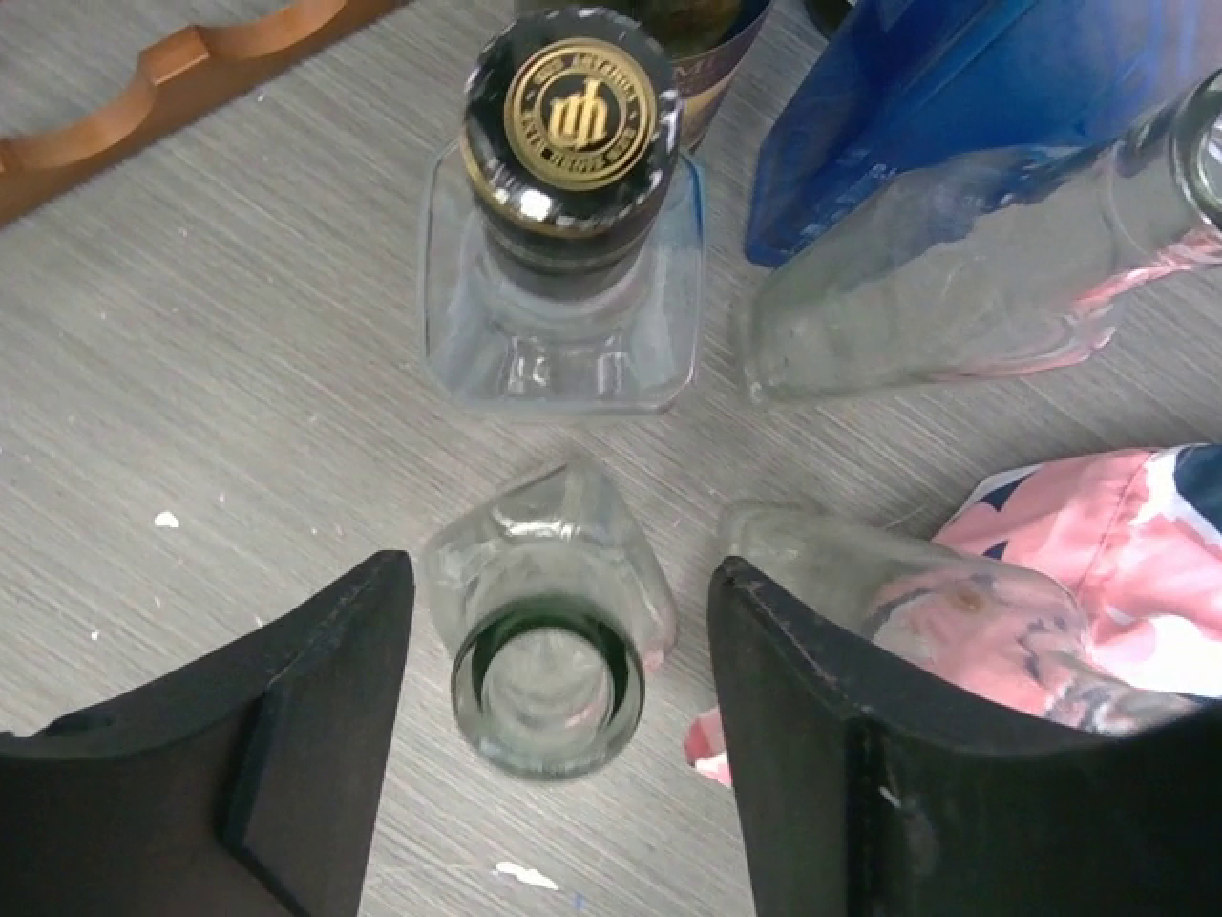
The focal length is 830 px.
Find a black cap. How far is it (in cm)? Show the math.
Pixel: (571, 119)
Endpoints: (463, 141), (676, 141)
Size in pixels = 676 - 463 = 213 px
Actual size: about 2.6 cm
Distance = focal length * actual size / size in pixels = 830 * 2.6 / 213 = 10.1 cm
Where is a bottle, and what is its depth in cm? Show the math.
Pixel: (959, 285)
Endpoints: (1015, 147), (1085, 358)
Size in pixels = sqrt((1085 - 1015)^2 + (358 - 147)^2) = 222 px
Actual size: about 5.3 cm
Distance = focal length * actual size / size in pixels = 830 * 5.3 / 222 = 19.8 cm
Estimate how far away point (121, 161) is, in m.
0.372
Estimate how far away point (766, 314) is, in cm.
31.1
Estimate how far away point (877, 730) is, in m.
0.069
